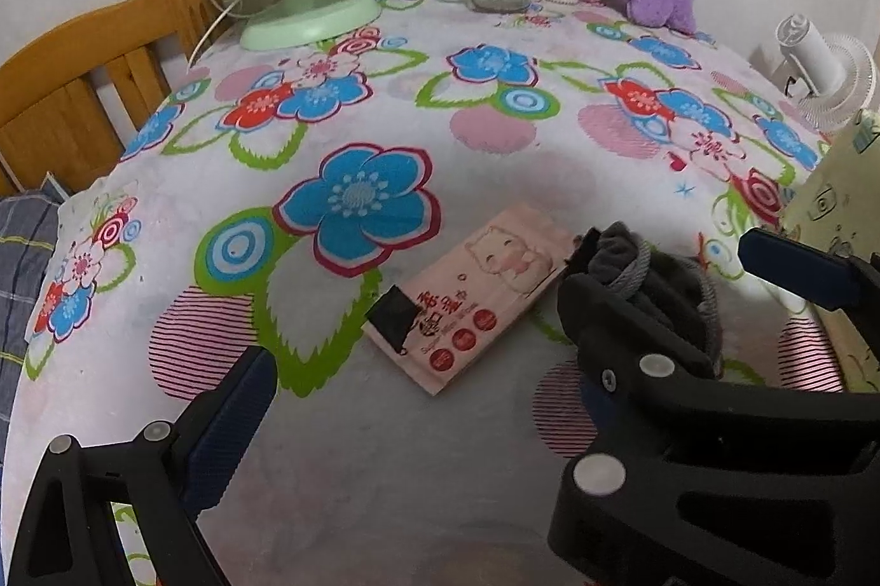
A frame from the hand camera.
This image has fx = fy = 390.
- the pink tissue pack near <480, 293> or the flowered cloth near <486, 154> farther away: flowered cloth
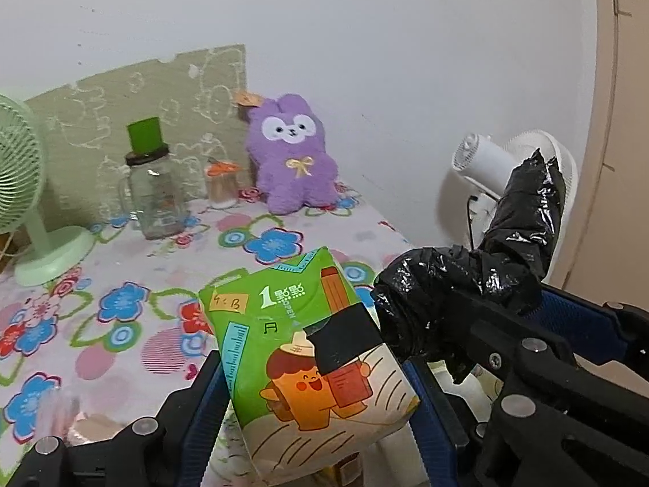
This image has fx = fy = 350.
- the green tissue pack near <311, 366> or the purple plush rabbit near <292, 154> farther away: purple plush rabbit
